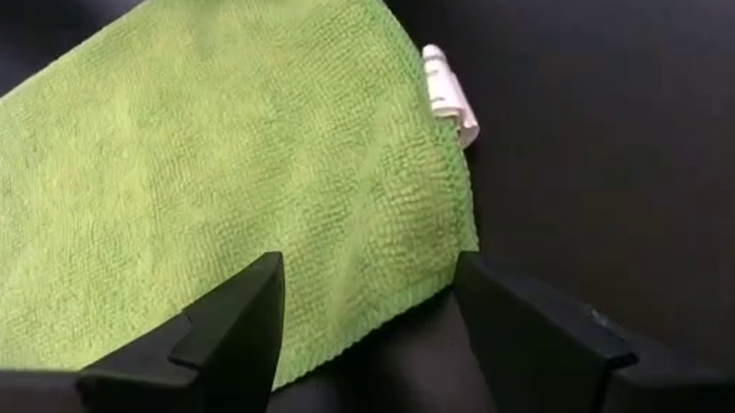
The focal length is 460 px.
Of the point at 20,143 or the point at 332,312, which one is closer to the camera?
the point at 332,312

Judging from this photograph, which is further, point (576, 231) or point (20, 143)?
point (20, 143)

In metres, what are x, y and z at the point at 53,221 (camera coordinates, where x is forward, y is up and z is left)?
(0.156, -0.005, 0.112)

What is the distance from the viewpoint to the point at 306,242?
0.12m

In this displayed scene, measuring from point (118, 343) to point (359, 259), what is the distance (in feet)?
0.26

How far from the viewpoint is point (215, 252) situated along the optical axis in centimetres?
13.1

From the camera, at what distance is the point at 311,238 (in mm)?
123

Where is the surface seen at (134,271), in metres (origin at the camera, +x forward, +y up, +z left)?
(0.138, -0.020, 0.072)

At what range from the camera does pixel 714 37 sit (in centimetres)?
11.1

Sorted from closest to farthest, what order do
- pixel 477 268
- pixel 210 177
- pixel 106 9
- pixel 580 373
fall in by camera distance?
pixel 580 373 < pixel 477 268 < pixel 210 177 < pixel 106 9

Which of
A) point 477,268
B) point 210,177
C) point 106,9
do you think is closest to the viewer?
point 477,268

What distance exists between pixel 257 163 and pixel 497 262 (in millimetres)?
76

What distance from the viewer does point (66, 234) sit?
0.15 meters

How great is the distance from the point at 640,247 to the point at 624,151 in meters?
0.02

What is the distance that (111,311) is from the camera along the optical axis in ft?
0.45

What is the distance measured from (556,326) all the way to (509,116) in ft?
0.21

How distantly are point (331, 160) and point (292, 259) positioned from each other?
0.03 m

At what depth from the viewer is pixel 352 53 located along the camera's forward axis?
0.14 m

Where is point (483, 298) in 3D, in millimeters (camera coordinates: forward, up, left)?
(100, -19, -24)

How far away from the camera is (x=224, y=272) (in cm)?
12.8

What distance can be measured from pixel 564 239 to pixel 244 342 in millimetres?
73

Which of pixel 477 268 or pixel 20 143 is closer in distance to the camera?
pixel 477 268

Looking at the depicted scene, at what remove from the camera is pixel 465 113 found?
0.12 meters
